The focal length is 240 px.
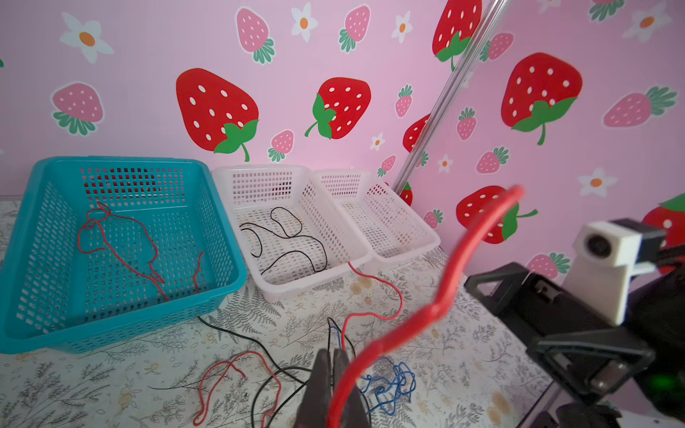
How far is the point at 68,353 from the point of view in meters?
0.330

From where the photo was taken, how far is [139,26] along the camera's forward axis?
41.9 cm

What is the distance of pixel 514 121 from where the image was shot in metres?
0.681

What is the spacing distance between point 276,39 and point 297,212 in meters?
0.388

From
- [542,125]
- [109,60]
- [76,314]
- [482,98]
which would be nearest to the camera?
[76,314]

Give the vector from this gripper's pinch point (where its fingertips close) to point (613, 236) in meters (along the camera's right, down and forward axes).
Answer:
(0.243, -0.042, 0.112)

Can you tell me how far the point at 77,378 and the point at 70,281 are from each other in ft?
0.489

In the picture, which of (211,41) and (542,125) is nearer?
(211,41)

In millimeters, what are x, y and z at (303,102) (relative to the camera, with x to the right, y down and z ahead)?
(-79, -304, 639)

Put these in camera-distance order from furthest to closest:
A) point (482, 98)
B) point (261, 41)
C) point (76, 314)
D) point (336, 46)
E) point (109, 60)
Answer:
point (482, 98), point (336, 46), point (261, 41), point (109, 60), point (76, 314)

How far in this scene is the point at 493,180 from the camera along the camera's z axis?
2.418 ft

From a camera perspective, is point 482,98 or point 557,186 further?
point 482,98

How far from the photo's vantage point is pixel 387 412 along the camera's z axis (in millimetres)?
411

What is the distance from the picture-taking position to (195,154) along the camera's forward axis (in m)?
0.594

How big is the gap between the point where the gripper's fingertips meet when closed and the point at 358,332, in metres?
0.441

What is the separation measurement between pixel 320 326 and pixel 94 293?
386 mm

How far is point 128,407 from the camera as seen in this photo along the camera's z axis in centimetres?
31.3

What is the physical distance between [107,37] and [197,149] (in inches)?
8.90

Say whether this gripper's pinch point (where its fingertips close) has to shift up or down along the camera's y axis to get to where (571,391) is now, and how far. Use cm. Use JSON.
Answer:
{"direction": "down", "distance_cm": 8.2}

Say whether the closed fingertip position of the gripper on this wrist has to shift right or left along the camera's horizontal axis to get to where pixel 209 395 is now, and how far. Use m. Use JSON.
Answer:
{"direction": "left", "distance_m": 0.177}

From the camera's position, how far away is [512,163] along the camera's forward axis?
691 mm

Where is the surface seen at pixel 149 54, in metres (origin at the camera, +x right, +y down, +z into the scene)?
(-0.341, -0.298, 0.447)

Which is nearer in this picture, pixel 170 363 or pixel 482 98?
pixel 170 363

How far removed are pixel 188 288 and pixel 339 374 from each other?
462mm

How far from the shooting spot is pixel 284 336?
445mm

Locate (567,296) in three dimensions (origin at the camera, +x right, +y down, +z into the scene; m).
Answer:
(0.238, 0.068, 0.242)

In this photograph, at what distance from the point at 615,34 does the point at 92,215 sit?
45.23 inches
